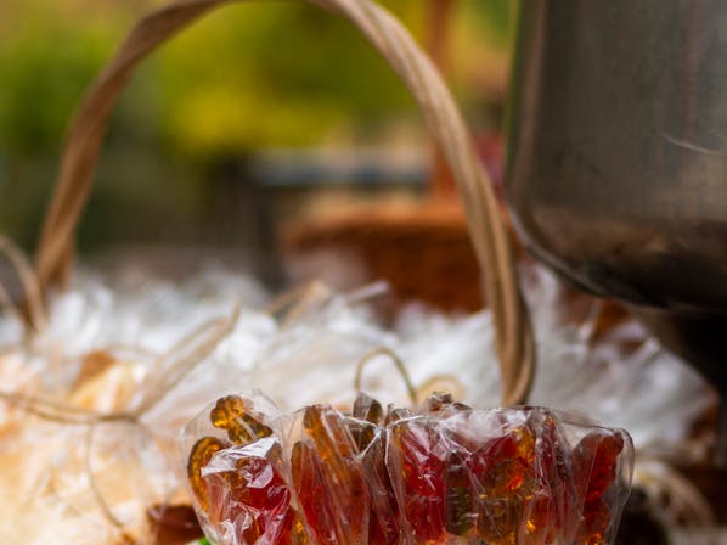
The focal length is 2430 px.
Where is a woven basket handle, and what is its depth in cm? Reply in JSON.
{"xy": [400, 62], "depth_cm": 120.3}
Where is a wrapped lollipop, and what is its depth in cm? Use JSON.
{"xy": [254, 531], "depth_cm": 98.5}
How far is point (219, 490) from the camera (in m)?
0.991
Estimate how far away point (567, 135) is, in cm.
112.8
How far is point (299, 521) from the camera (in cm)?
98.5
